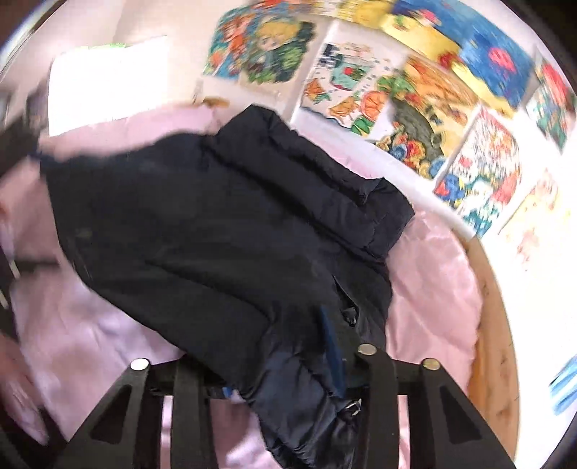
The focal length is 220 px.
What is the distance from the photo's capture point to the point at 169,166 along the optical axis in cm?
31.6

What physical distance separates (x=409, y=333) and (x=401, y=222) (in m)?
0.25

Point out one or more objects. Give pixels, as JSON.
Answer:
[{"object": "bright window", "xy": [104, 83]}]

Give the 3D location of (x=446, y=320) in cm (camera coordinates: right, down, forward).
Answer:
(28.6, 12.3, 30.2)

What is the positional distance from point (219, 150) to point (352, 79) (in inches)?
20.11

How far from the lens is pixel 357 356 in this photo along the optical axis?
74 millimetres

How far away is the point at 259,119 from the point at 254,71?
391mm

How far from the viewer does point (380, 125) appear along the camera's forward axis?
0.58 metres

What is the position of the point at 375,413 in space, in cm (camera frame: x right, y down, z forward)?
(2.6, 4.6, 4.6)

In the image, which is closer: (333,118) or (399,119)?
(399,119)

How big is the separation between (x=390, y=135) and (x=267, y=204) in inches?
20.42

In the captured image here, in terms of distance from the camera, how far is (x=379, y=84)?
49.9 centimetres

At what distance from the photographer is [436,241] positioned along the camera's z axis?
43.9 cm

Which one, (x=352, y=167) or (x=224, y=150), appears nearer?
(x=224, y=150)

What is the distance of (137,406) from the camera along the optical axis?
42 mm

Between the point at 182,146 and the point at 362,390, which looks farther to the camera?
the point at 182,146

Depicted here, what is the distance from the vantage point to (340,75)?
0.54 meters

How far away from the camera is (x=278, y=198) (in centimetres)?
38.4
